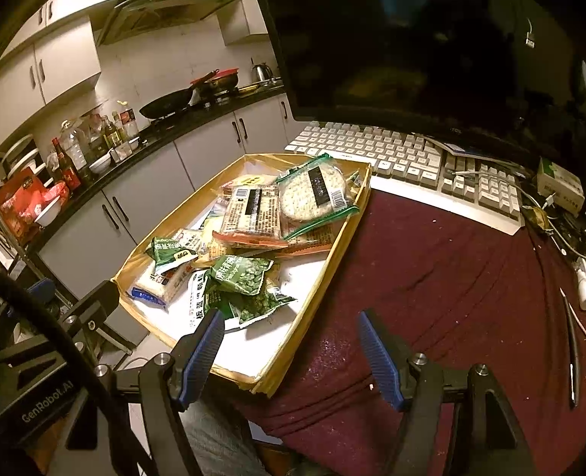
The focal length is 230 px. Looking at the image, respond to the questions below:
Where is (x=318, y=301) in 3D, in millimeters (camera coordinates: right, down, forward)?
(21, 51, 184)

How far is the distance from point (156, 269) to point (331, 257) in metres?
0.173

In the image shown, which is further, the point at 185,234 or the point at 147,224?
the point at 147,224

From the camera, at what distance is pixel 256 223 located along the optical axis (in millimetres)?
219

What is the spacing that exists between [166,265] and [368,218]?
0.238 m

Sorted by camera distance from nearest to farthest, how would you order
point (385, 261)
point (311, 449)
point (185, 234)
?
point (311, 449)
point (385, 261)
point (185, 234)

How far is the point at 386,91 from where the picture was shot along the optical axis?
0.339m

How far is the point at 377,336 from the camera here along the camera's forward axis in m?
0.088

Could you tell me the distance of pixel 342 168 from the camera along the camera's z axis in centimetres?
33.0

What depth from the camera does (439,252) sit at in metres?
0.220

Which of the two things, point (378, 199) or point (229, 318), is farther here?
point (378, 199)

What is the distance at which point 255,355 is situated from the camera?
17.2 cm

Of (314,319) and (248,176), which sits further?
(248,176)

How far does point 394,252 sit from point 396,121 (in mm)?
283

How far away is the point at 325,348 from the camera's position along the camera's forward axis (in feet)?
0.559

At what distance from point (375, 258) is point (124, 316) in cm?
111.8

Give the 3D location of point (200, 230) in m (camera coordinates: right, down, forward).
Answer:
(-0.117, -0.010, 0.283)

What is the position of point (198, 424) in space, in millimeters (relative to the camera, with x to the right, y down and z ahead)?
(-130, 253, 225)

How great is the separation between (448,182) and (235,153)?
1.077m

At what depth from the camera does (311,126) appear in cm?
45.5

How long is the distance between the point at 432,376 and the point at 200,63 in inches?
71.81

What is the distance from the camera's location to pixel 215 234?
20.7cm

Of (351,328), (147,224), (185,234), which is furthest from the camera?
(147,224)
